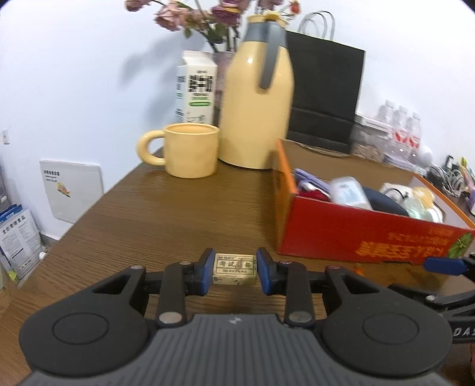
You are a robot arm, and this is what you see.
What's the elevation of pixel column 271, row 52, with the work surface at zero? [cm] 22cm.
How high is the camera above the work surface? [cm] 15cm.
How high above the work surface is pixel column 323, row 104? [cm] 14cm.
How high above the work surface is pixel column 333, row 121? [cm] 11cm.
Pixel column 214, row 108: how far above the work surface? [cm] 10cm.
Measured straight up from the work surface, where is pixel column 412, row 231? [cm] 5cm.
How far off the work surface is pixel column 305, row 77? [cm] 20cm.
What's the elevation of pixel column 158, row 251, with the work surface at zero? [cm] 0cm.
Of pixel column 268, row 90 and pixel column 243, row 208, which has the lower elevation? Pixel column 243, row 208.
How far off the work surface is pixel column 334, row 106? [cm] 15cm.
